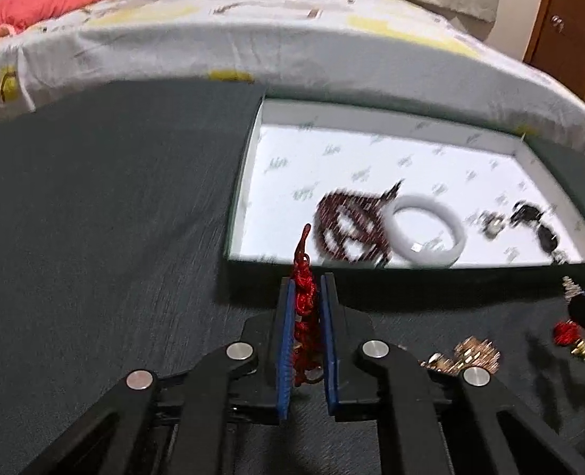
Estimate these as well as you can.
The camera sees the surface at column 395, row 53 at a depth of 449 millimeters.
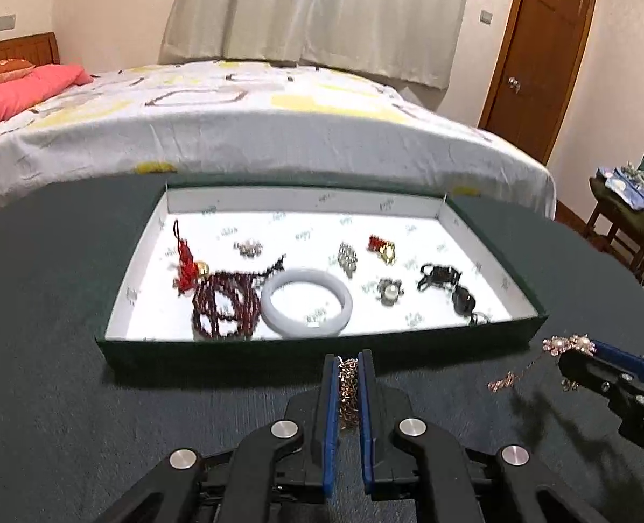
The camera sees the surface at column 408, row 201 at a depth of 380 millimeters.
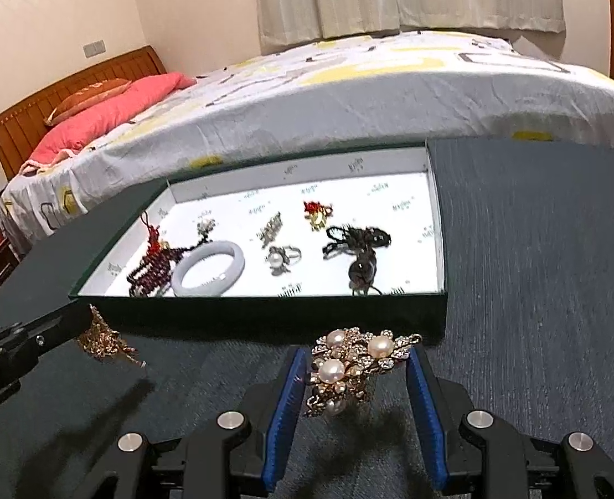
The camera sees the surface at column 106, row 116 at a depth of 1165 millimeters.
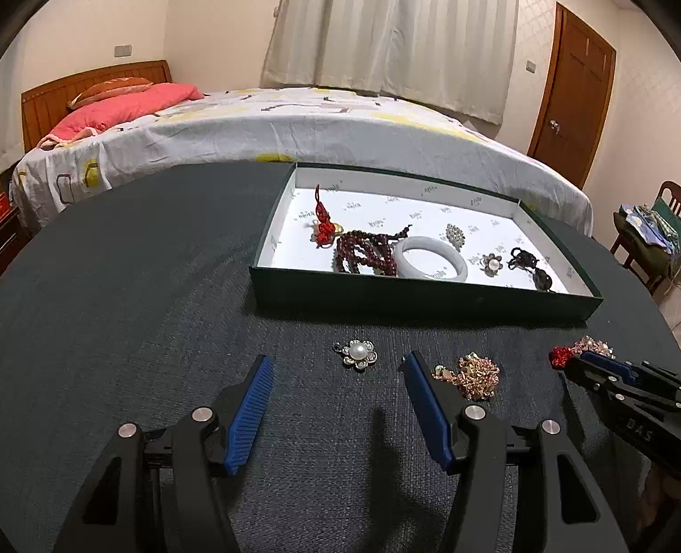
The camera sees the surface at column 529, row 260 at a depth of 254 millimeters.
